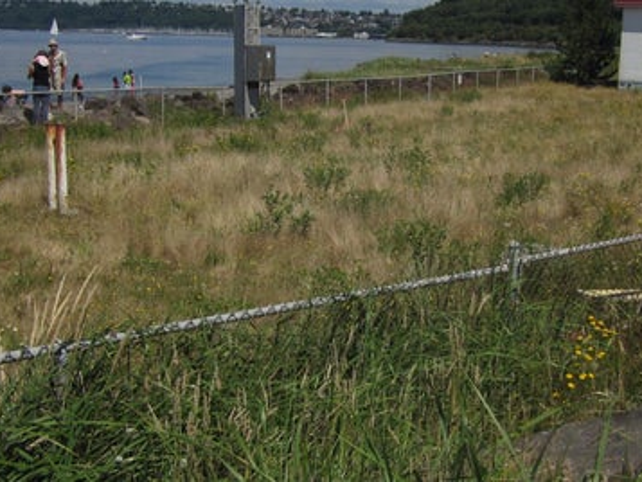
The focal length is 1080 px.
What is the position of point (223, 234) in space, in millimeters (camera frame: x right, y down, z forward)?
(-1081, -70, 12132)

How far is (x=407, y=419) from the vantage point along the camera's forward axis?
15.2 ft

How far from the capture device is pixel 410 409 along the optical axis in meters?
4.94

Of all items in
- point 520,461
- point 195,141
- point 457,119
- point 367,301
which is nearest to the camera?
point 520,461

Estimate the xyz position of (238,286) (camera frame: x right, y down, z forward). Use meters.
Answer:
(-0.76, 0.42, 9.94)

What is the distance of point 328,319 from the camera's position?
5998mm

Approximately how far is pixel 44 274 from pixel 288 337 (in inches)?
218

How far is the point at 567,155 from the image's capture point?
19.5 m

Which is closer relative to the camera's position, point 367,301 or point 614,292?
point 367,301

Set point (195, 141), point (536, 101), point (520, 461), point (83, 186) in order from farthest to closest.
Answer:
point (536, 101), point (195, 141), point (83, 186), point (520, 461)

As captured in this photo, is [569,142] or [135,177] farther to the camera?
[569,142]

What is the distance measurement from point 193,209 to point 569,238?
4940 mm

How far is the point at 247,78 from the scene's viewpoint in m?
25.7

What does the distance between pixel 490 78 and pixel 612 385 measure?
35.6m

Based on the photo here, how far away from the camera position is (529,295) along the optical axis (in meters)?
7.14

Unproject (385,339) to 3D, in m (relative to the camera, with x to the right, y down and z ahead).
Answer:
(0.35, 0.53, 5.77)

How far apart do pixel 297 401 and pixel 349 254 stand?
237 inches

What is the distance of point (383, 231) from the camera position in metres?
11.8

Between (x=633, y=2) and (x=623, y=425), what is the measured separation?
131ft

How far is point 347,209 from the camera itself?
13396 mm

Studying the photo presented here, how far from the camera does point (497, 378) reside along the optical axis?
5.47 metres

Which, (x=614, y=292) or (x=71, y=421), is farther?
(x=614, y=292)

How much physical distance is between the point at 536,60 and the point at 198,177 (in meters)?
49.7
